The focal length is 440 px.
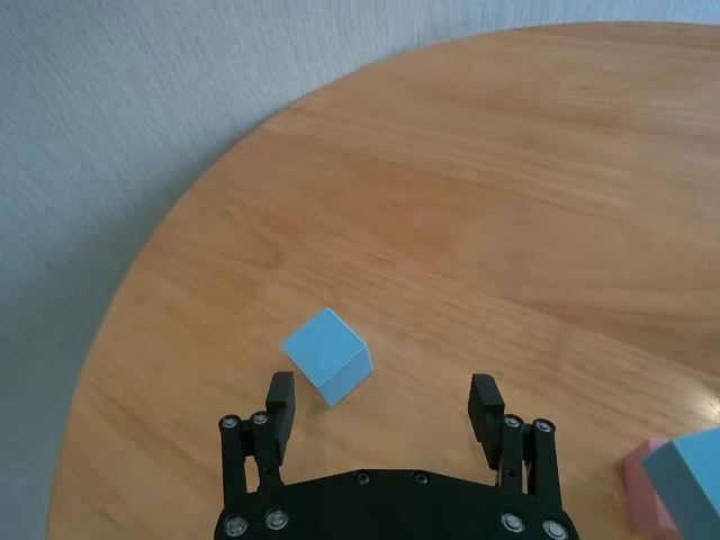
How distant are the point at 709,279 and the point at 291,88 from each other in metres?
0.327

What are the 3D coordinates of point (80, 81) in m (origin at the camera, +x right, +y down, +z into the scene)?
(-0.186, -0.131, 0.297)

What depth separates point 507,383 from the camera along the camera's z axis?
0.215 metres

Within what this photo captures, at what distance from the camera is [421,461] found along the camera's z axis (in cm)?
20.1

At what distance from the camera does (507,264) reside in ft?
0.835

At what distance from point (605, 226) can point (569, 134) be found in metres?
0.085

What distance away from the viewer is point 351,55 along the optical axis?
1.271 ft

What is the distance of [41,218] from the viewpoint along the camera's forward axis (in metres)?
0.344

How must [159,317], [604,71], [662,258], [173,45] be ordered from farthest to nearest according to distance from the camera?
[604,71], [173,45], [159,317], [662,258]

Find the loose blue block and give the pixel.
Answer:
[327,356]

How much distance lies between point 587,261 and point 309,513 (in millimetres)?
210

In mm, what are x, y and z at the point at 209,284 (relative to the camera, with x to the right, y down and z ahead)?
(-93, 6, 283)

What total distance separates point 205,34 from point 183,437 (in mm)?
274

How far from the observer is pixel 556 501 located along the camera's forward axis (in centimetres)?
11.3

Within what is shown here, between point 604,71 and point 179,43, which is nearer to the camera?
point 179,43

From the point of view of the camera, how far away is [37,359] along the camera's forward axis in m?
0.430

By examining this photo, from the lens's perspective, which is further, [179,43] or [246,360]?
[179,43]

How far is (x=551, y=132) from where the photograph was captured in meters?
0.311
